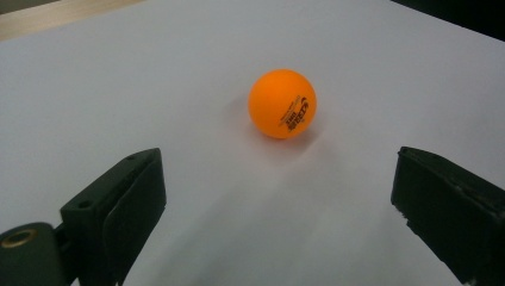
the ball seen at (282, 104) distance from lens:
14 centimeters
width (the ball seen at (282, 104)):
4 centimeters
